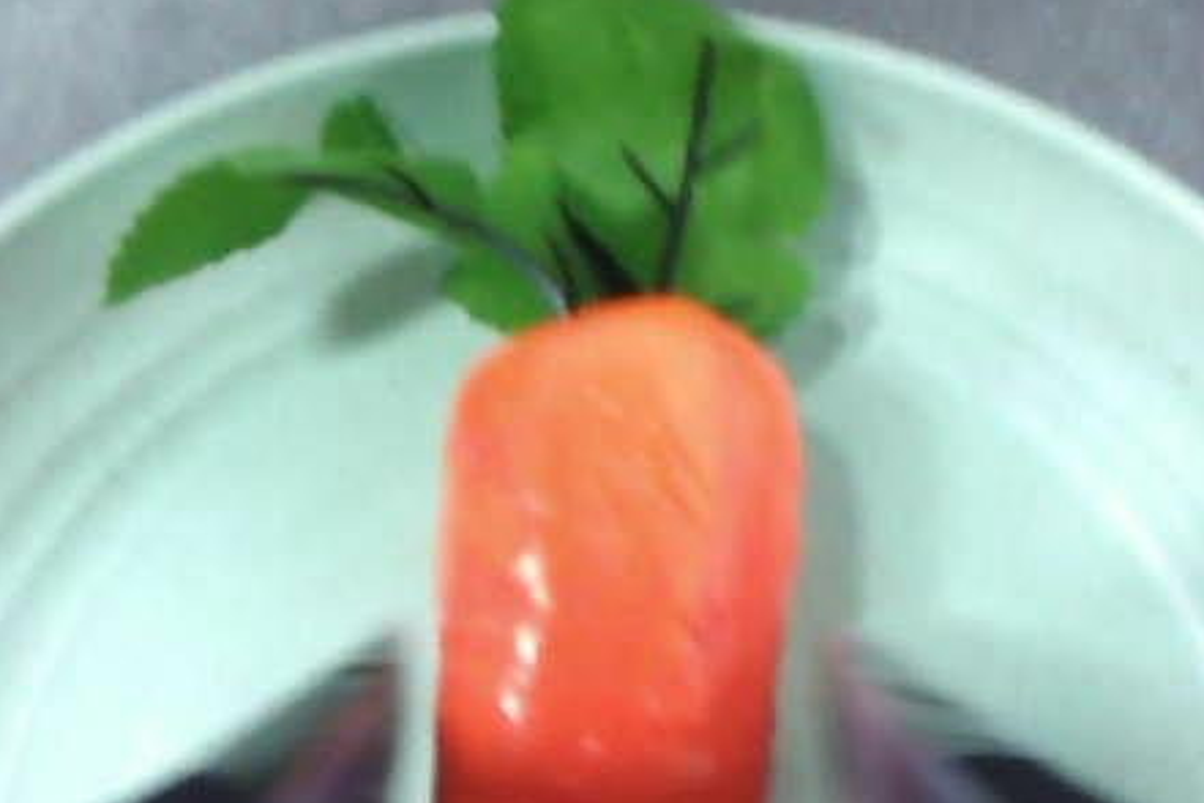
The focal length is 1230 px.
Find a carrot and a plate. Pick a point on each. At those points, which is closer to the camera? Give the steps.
Carrot: pixel (621, 498), depth ≈ 11.8 cm
Plate: pixel (1137, 506), depth ≈ 15.5 cm
Depths: 11.8 < 15.5
Answer: carrot
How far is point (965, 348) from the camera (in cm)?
16.5
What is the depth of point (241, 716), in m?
0.15
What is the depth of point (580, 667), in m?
0.11
